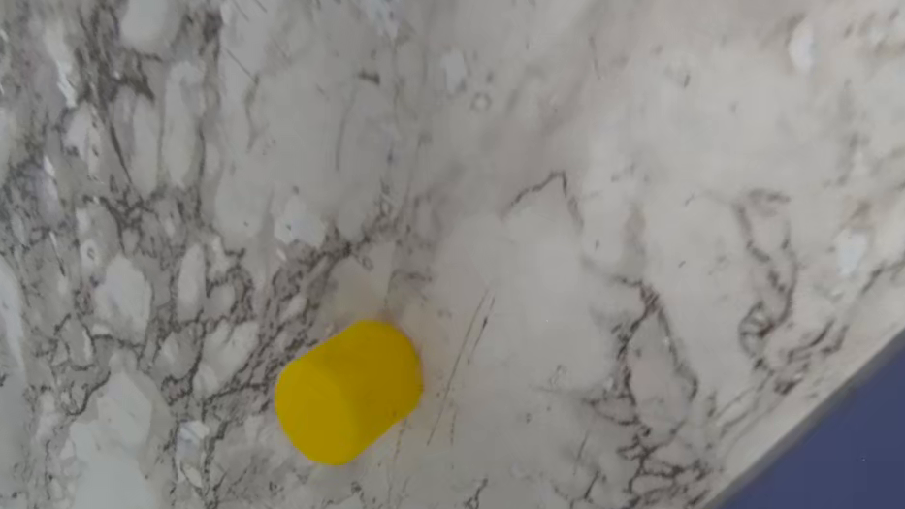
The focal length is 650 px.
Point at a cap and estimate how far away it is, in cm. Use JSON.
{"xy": [346, 390], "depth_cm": 14.5}
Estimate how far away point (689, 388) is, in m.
0.135
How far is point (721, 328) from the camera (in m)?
0.128
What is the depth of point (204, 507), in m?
0.224
